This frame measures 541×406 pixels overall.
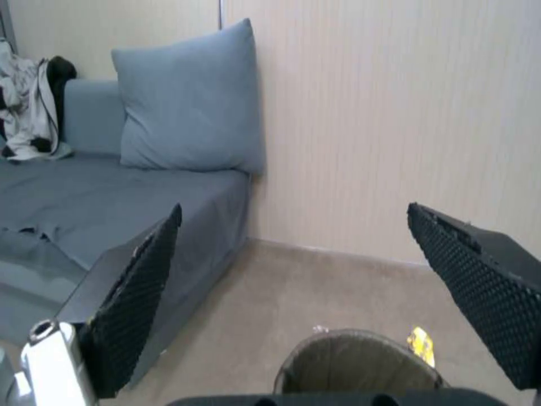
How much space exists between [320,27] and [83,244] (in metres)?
0.957

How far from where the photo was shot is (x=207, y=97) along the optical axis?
111.8 cm

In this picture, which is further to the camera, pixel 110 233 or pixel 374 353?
pixel 110 233

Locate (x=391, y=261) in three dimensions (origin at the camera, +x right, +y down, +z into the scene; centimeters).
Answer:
(54.4, 18.3, 123.3)

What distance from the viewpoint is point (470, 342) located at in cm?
84.5

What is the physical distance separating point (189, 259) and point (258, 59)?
0.712 metres

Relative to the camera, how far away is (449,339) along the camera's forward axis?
0.859 metres

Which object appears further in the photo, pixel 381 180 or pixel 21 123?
pixel 21 123

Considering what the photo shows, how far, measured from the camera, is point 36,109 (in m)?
1.313

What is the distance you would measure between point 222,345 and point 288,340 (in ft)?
0.665

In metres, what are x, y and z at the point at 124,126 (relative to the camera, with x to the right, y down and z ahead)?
(-0.644, -0.269, 1.236)

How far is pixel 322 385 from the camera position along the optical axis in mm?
475

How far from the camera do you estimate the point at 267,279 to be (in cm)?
112.9

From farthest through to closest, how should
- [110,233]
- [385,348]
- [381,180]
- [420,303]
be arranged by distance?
[381,180] → [420,303] → [110,233] → [385,348]

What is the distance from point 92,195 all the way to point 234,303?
54.1cm

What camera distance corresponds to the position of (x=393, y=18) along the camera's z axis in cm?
98.7

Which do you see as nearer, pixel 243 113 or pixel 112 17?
pixel 243 113

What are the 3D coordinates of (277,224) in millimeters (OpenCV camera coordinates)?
(39, 65, 1350)

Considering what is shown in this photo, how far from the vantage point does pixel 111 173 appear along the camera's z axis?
1.129m

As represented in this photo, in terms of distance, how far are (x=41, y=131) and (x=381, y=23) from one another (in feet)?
5.044

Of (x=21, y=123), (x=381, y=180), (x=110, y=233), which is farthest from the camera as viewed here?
(x=21, y=123)

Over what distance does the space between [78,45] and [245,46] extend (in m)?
0.946

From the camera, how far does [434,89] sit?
39.72 inches
